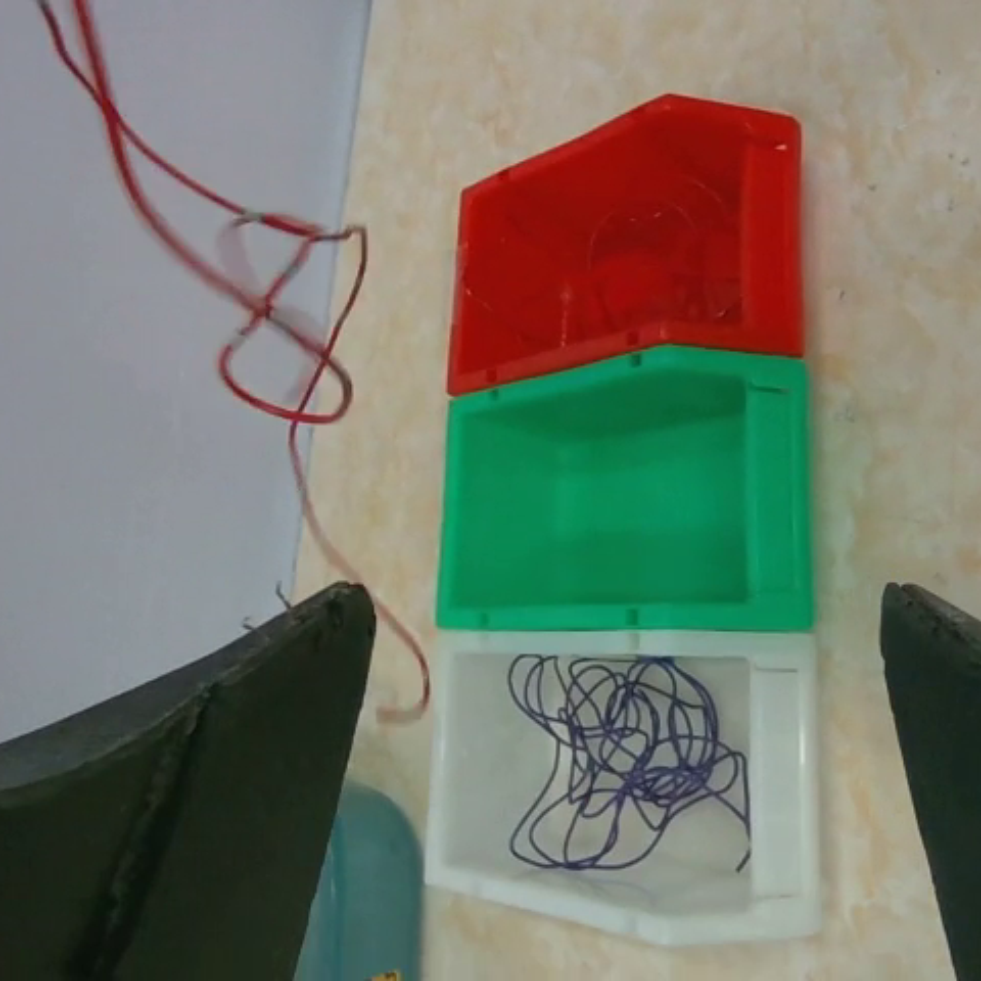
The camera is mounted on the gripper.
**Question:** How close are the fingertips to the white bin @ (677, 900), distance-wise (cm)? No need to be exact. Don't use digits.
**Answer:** twenty-six centimetres

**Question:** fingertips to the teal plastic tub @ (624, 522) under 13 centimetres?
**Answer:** no

